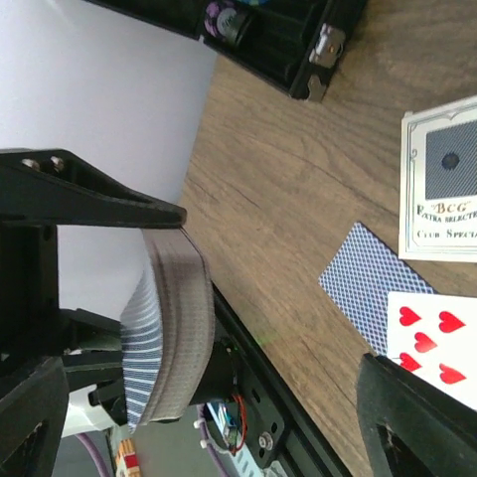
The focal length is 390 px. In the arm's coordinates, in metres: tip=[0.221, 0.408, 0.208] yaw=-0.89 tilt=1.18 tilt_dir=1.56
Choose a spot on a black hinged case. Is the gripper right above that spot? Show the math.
Black hinged case: pixel (307, 37)
Going straight down, the gripper lands: right of the image
Offset right in the image ~ -0.107 m
Offset up in the image ~ 0.225 m
Image right, in the arm's axes = (cos(yaw), sin(yaw)) = (cos(-0.89), sin(-0.89)) = (0.629, -0.777)
Image up, in the arm's axes = (-sin(yaw), cos(yaw)) = (0.777, 0.629)
Move = offset right * image right + offset up * image up = -0.107 * (0.629, -0.777) + 0.225 * (0.777, 0.629) = (0.108, 0.225) m
Goal = tip + move = (0.221, 0.408) + (0.108, 0.225) = (0.329, 0.633) m
Length of the move = sqrt(0.108**2 + 0.225**2) = 0.250 m
Lined up (within 0.02 m)? 0.250 >= 0.02, so no
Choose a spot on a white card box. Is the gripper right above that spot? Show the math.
White card box: pixel (461, 146)
Going straight down, the gripper lands: right of the image
Offset right in the image ~ -0.020 m
Offset up in the image ~ 0.105 m
Image right, in the arm's axes = (cos(yaw), sin(yaw)) = (cos(-0.89), sin(-0.89)) = (0.629, -0.777)
Image up, in the arm's axes = (-sin(yaw), cos(yaw)) = (0.777, 0.629)
Move = offset right * image right + offset up * image up = -0.020 * (0.629, -0.777) + 0.105 * (0.777, 0.629) = (0.069, 0.082) m
Goal = tip + move = (0.221, 0.408) + (0.069, 0.082) = (0.290, 0.490) m
Length of the move = sqrt(0.069**2 + 0.082**2) = 0.107 m
Lined up (within 0.02 m)? 0.107 >= 0.02, so no
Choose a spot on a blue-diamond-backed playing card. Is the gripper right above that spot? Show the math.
Blue-diamond-backed playing card: pixel (364, 270)
Going straight down, the gripper lands: right of the image
Offset right in the image ~ -0.110 m
Offset up in the image ~ 0.048 m
Image right, in the arm's axes = (cos(yaw), sin(yaw)) = (cos(-0.89), sin(-0.89)) = (0.629, -0.777)
Image up, in the arm's axes = (-sin(yaw), cos(yaw)) = (0.777, 0.629)
Move = offset right * image right + offset up * image up = -0.110 * (0.629, -0.777) + 0.048 * (0.777, 0.629) = (-0.032, 0.116) m
Goal = tip + move = (0.221, 0.408) + (-0.032, 0.116) = (0.189, 0.524) m
Length of the move = sqrt((-0.032)**2 + 0.116**2) = 0.120 m
Lined up (within 0.02 m)? 0.120 >= 0.02, so no
